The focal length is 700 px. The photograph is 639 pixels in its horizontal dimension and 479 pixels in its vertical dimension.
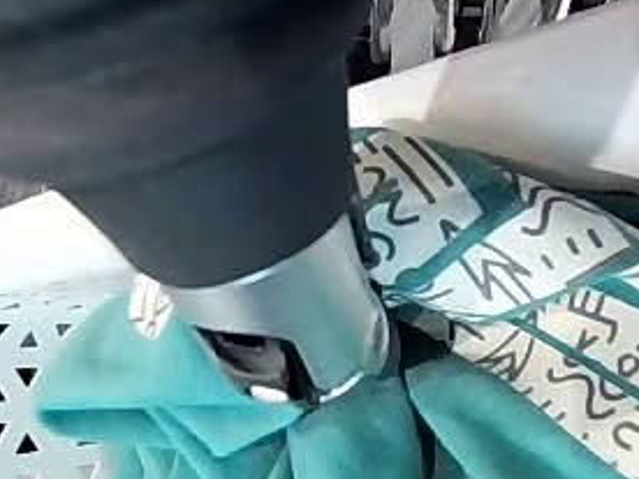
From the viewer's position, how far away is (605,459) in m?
0.089

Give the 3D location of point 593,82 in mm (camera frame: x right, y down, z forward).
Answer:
(37, -21, 91)

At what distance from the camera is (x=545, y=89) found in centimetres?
9.5

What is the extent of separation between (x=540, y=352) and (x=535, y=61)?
4.1 cm

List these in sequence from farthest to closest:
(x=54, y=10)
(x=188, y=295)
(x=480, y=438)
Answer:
(x=480, y=438) → (x=188, y=295) → (x=54, y=10)

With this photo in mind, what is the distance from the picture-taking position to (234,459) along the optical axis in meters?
0.119

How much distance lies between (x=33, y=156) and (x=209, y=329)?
0.104 feet

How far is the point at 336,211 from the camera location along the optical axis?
0.236 feet

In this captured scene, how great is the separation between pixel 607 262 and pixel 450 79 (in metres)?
0.036

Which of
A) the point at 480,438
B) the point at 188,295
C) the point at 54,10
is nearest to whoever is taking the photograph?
the point at 54,10

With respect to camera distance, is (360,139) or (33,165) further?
(360,139)

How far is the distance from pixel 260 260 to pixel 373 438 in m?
0.045

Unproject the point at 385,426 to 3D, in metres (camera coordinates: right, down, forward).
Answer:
(0.010, 0.027, 0.104)

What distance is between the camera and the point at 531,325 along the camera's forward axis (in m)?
0.094

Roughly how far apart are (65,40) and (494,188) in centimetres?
6.0

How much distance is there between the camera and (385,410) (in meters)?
0.103

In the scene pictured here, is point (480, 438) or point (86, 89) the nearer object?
point (86, 89)

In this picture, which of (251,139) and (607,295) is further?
(607,295)

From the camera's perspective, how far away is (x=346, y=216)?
0.075 metres

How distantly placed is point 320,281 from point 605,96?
0.047 m

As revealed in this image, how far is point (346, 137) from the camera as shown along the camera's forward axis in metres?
0.068

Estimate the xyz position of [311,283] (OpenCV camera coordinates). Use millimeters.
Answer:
(-1, 5, 76)

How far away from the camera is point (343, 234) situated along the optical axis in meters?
0.077
